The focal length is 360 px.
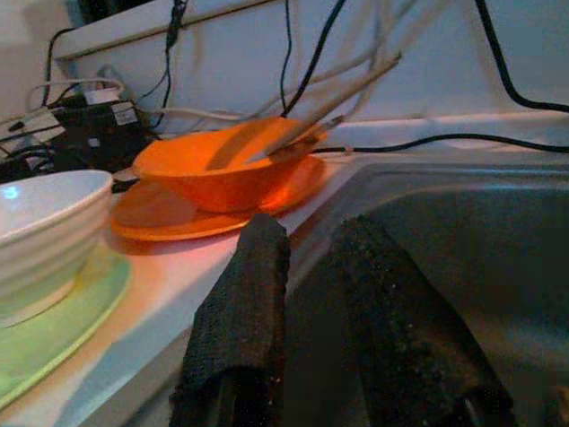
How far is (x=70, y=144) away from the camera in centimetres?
57.8

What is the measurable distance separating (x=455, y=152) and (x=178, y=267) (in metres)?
0.31

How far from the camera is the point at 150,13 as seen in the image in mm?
521

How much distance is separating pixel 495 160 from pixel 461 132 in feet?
0.19

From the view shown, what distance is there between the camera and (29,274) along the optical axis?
193 millimetres

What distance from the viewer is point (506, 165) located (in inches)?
13.30

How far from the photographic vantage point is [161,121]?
2.029 ft

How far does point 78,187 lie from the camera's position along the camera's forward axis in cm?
27.8

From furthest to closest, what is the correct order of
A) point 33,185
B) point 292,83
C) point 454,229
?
point 292,83, point 454,229, point 33,185

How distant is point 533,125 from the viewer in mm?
357

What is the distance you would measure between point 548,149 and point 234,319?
0.40m

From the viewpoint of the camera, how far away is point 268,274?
0.07 metres

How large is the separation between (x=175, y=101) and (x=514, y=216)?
51.2cm

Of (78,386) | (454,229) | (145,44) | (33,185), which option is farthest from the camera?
(145,44)

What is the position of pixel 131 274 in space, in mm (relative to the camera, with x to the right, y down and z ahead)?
(-100, 39, 234)

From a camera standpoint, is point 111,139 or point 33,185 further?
point 111,139

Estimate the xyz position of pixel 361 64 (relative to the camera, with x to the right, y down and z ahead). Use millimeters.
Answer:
(89, -174, 414)

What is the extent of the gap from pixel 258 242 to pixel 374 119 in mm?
399

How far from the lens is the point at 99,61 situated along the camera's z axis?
65.7 centimetres

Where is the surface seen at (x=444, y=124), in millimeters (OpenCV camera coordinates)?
(181, -101, 403)

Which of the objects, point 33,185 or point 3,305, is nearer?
point 3,305

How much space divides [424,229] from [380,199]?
0.05 metres

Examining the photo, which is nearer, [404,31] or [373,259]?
[373,259]
